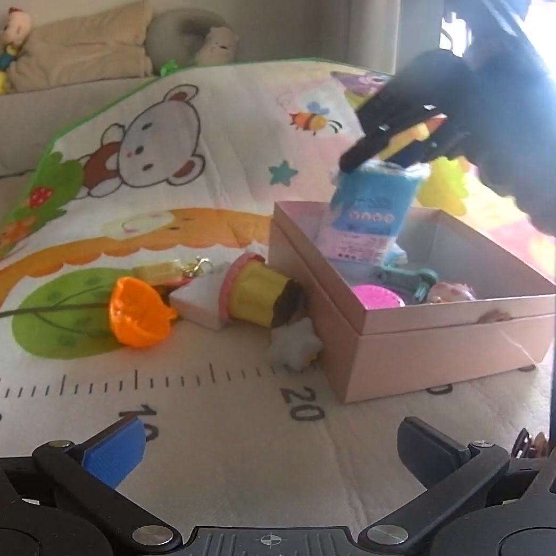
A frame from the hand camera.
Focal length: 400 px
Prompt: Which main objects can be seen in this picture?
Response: Open box, blue packet, small toys, cartoon mat, grippers

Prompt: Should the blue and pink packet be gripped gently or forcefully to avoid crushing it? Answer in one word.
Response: Gently

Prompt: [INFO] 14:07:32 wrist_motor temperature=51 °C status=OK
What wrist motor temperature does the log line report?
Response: 51 °C

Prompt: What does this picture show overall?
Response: A black gripper holds a blue and pink packet over an open pink box, with small toys lying beside it on a cartoon-printed mat.

Prompt: The yellow cupcake toy at (258, 296) or the cartoon play mat at (82, 397): which one is nearer the camera?
Response: The cartoon play mat is the nearer one.

